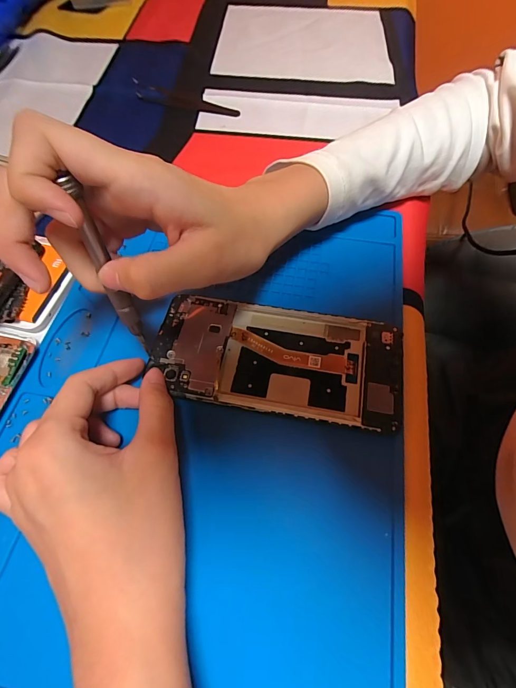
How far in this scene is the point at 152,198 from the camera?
0.449 ft

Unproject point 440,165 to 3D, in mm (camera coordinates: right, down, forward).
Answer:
(137, -134, 257)

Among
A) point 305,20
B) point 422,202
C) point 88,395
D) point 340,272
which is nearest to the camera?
point 88,395

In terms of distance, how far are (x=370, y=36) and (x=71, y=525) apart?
576 mm

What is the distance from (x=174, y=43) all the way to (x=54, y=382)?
446mm

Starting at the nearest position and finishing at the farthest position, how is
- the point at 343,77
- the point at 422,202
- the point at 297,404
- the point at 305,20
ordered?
the point at 297,404 → the point at 422,202 → the point at 343,77 → the point at 305,20

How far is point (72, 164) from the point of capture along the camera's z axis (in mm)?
125

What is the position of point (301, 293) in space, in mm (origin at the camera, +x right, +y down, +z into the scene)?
(30, -35, 239)

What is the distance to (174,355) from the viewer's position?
0.21 m

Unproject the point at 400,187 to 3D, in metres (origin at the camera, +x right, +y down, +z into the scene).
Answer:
(0.106, -0.116, 0.254)

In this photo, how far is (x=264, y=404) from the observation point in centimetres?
19.5

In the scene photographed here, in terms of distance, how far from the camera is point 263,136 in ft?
1.08

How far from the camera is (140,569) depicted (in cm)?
12.5

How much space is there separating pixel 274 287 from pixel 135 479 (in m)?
0.15

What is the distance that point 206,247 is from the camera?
151 millimetres

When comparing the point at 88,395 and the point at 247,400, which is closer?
the point at 88,395

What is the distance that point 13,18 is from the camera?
44.7 centimetres

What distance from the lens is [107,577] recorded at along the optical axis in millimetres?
123

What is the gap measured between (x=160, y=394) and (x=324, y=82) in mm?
394

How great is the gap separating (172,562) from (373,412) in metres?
0.12

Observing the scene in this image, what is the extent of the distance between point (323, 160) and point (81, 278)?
15.8cm

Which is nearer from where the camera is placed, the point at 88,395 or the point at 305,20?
the point at 88,395

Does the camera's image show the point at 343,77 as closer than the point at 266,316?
No
